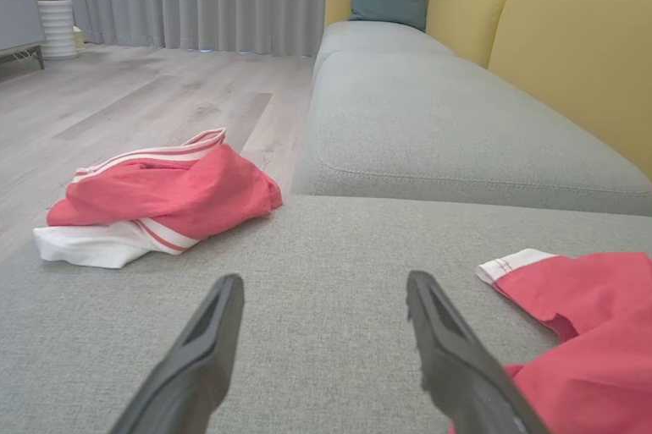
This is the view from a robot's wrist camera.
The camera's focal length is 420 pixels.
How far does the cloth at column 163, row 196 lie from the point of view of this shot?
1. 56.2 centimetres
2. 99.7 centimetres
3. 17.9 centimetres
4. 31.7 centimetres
4
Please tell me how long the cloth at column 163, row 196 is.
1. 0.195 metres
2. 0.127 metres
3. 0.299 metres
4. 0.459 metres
1
